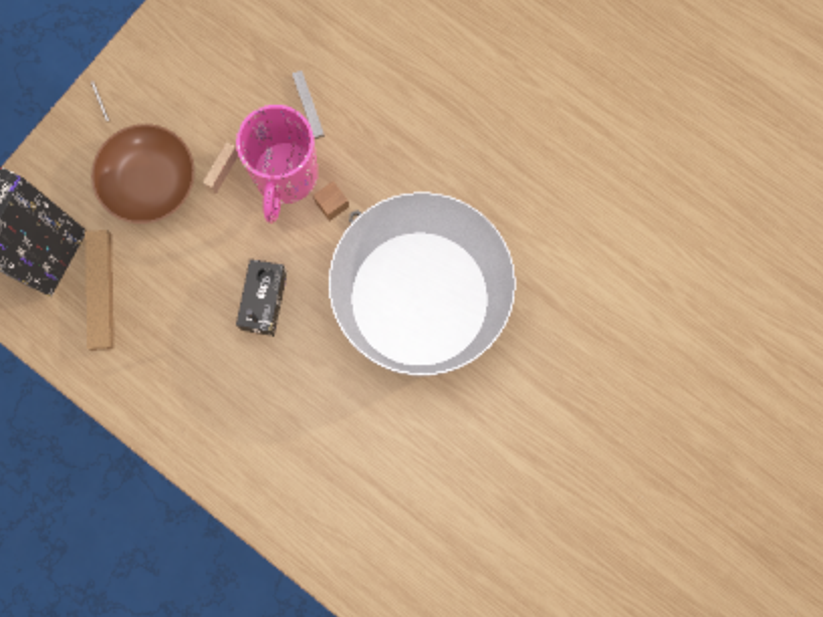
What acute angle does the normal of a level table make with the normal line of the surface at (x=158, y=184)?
approx. 0 deg
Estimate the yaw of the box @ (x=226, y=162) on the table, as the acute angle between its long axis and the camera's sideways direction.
approx. 62 deg
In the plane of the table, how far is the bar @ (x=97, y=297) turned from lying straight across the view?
approx. 86 deg
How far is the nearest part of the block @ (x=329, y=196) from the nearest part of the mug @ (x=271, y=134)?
approx. 1.1 centimetres
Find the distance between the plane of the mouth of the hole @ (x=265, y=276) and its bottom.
approx. 1.7 centimetres
